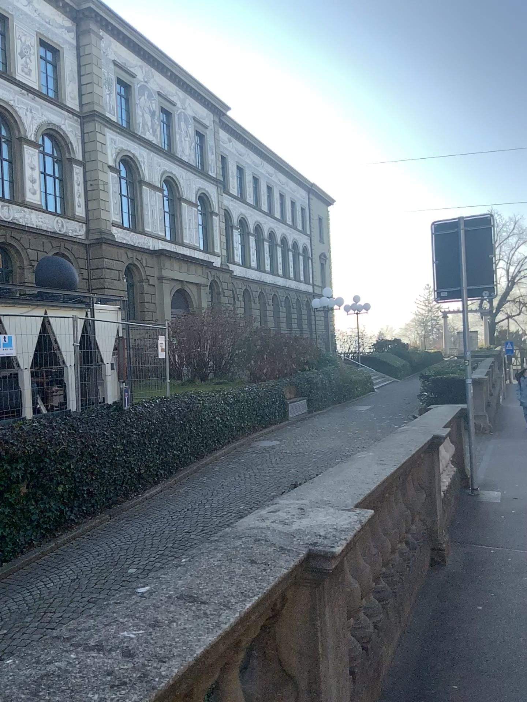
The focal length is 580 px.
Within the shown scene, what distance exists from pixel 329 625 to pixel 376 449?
1.72 metres

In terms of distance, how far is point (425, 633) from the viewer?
344 cm

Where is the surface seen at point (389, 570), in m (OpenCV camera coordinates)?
(0.78, 1.38, 3.54)

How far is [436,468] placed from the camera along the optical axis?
4.86 meters

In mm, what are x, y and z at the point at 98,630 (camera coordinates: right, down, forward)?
(-330, 580, 1174)

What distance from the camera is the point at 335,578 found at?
77.9 inches

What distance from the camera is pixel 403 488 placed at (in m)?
4.05

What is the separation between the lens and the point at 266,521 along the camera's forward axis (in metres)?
2.00

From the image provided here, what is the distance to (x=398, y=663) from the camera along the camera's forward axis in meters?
3.11

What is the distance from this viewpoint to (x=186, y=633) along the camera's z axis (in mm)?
1191

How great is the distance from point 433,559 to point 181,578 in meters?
3.74

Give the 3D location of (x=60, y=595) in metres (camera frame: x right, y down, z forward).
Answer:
(-0.50, 0.62, 1.43)

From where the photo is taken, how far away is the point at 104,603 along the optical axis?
51.8 inches

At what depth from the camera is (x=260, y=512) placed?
210cm
